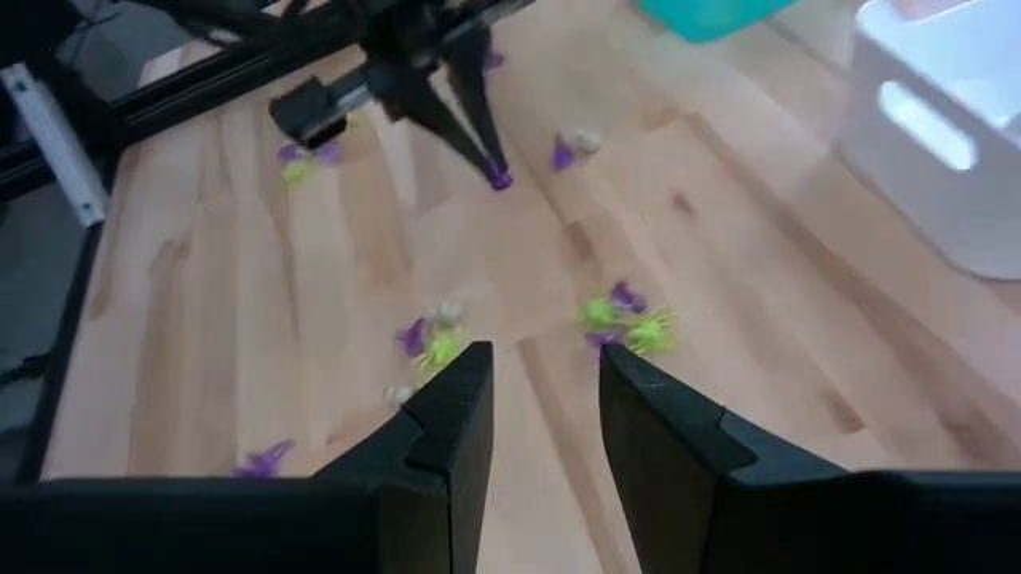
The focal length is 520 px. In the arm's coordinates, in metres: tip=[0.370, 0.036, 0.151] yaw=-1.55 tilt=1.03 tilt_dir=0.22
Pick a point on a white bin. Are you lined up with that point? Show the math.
White bin: pixel (930, 137)
Where the gripper would land if lowered straight down: (640, 524)
Error right in the image ~ 0.156 m
Error up in the image ~ 0.139 m
Image right, in the arm's axes = (cos(yaw), sin(yaw)) = (cos(-1.55), sin(-1.55)) = (0.021, -1.000)
Image up, in the arm's axes = (-sin(yaw), cos(yaw)) = (1.000, 0.021)
Move = error right * image right + error up * image up = 0.156 * (0.021, -1.000) + 0.139 * (1.000, 0.021) = (0.142, -0.153) m
Target = tip + move = (0.370, 0.036) + (0.142, -0.153) = (0.512, -0.117) m
Distance to move = sqrt(0.142**2 + (-0.153)**2) = 0.209 m
Lined up (within 0.02 m)? 0.209 >= 0.02, so no
